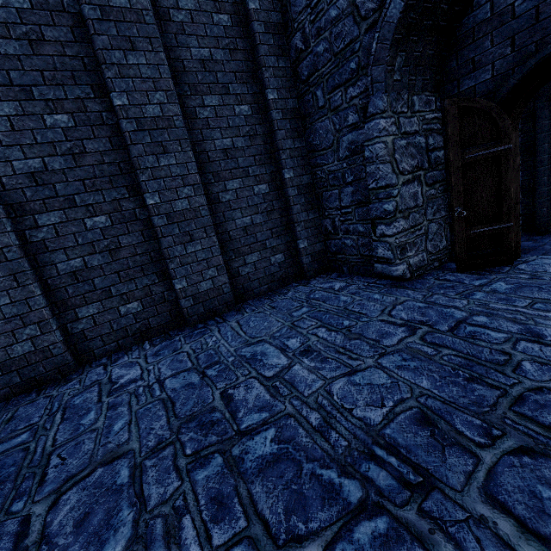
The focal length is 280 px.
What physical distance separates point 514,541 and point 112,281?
5189mm

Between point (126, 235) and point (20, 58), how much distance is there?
2642 millimetres

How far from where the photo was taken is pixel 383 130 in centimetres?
411

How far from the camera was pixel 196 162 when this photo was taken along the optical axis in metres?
5.03

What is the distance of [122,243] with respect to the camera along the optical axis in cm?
460

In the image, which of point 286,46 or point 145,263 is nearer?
point 145,263

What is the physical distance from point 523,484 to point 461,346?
1.43 m

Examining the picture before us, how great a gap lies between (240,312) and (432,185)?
4.10 m

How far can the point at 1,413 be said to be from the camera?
3.62m

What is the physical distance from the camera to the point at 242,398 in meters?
2.80

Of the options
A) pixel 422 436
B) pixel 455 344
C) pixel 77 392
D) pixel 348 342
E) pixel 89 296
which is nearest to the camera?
pixel 422 436

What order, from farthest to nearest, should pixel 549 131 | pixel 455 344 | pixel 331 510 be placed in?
pixel 549 131 → pixel 455 344 → pixel 331 510

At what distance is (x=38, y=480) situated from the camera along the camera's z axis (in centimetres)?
236

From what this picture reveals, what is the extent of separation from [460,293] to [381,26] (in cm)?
383

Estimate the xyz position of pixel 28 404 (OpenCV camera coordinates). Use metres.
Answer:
(-3.30, 1.72, 3.69)

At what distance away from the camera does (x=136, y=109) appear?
4.32 m

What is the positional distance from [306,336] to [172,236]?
2867mm

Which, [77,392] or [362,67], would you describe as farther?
[362,67]

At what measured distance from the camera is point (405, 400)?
7.50 feet

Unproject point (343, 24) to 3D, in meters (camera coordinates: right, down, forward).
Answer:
(1.06, -3.90, 4.28)

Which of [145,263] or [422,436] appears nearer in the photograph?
[422,436]

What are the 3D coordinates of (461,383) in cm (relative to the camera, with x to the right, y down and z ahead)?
(158, 91, 233)

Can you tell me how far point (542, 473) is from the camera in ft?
5.12
